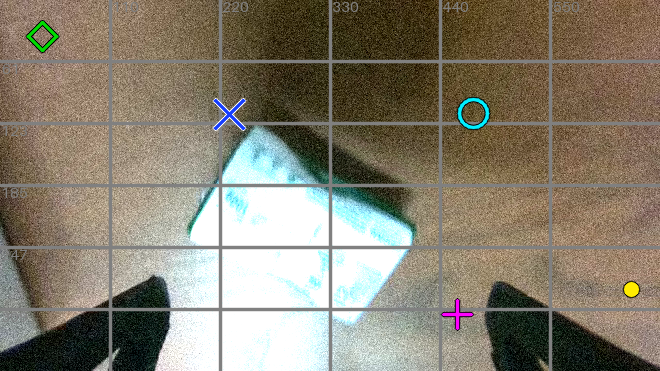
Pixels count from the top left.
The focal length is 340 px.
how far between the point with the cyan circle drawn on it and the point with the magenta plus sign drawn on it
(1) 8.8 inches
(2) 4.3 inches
2
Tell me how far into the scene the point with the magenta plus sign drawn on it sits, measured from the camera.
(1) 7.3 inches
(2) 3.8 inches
1
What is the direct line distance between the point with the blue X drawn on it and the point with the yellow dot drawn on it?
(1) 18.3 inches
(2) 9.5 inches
2
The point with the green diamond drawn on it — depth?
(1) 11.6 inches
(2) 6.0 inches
2
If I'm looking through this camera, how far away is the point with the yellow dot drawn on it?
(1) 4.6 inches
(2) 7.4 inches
2
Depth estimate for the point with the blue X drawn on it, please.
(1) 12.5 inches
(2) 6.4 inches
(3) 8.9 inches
2
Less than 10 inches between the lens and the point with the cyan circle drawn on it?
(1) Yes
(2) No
1
